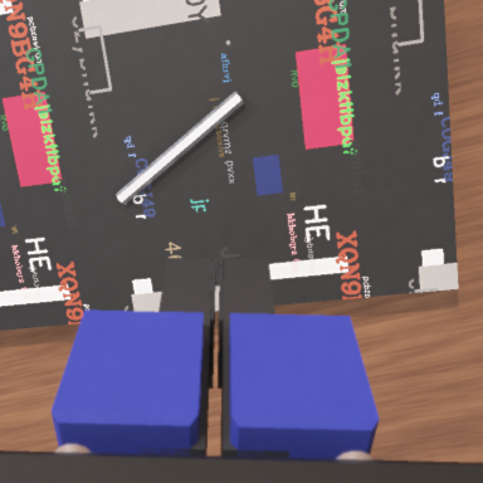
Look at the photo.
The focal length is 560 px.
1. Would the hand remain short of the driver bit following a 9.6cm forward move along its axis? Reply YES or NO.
NO
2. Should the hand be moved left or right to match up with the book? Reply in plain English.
Left.
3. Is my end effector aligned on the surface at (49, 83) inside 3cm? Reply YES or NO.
NO
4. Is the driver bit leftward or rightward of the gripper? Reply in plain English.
Should be left.
